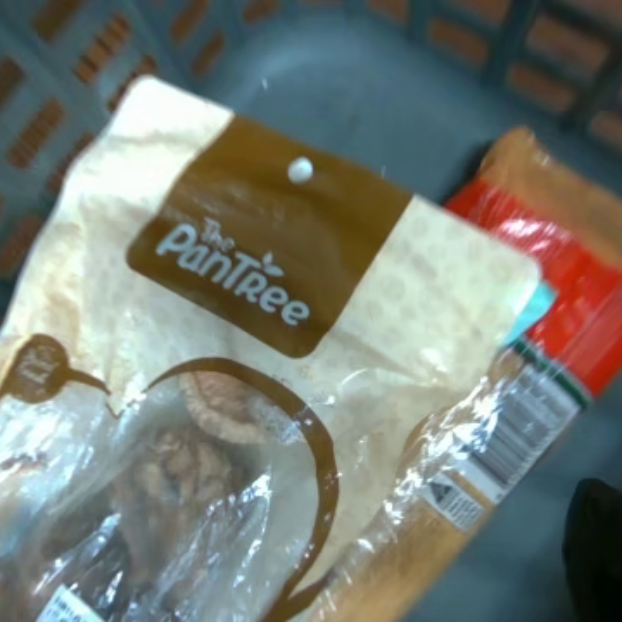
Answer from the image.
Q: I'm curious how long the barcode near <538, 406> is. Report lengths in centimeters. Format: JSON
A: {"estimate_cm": 4.6}
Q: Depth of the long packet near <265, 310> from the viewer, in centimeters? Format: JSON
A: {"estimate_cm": 17.2}
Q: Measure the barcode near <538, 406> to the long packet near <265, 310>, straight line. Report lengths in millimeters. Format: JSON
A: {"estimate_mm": 102}
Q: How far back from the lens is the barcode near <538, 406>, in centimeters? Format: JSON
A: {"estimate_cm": 19.3}
